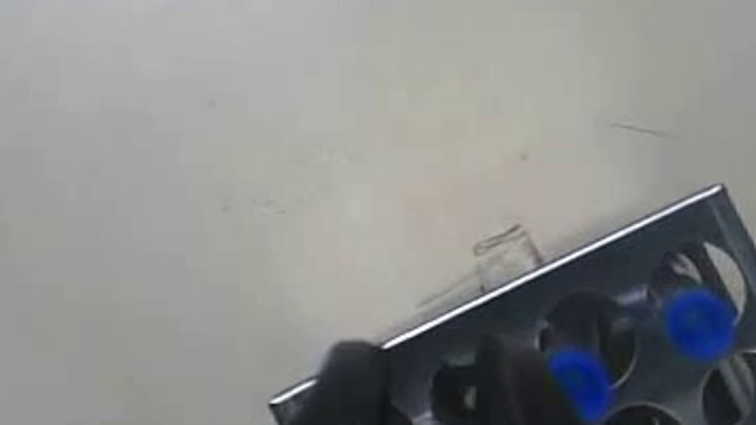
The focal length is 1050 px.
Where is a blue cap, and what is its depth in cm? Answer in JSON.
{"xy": [695, 315], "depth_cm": 19.2}
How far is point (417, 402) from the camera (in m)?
0.222
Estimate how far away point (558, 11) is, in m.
0.324
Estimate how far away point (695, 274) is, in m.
0.226
